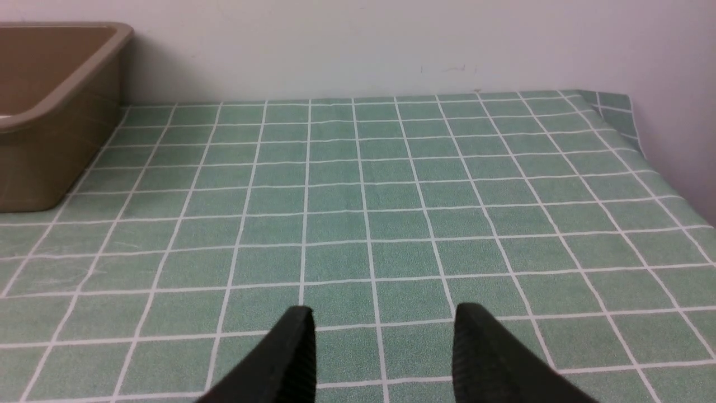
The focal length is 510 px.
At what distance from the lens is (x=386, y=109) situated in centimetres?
55.6

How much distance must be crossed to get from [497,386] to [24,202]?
0.416 m

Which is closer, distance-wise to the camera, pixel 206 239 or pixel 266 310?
pixel 266 310

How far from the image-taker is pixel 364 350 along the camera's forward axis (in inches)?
11.58

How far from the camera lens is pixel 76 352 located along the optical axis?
0.958ft

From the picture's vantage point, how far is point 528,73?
58.1cm

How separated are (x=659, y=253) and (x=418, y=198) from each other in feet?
0.592

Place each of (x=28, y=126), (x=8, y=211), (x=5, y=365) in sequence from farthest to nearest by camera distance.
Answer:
(x=8, y=211)
(x=28, y=126)
(x=5, y=365)

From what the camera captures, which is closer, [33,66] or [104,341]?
[104,341]

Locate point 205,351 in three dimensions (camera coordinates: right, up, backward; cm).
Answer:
(-9.4, -8.1, -29.4)

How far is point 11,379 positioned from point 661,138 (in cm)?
70.3

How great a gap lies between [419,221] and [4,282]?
0.950ft

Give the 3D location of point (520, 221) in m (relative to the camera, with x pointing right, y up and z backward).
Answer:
(0.118, -0.009, -0.394)

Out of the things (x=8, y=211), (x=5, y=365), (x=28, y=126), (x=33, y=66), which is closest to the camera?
(x=5, y=365)

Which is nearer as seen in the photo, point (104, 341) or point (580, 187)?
point (104, 341)

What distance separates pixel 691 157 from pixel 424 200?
46.1 centimetres

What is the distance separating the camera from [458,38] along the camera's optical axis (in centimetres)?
55.0

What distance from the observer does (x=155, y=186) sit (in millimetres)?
431

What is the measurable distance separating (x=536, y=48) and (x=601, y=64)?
0.082 m

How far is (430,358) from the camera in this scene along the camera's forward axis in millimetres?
290

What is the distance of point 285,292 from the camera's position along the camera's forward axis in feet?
1.086

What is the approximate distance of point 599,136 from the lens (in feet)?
1.663

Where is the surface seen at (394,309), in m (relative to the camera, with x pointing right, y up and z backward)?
(0.016, -0.062, -0.320)
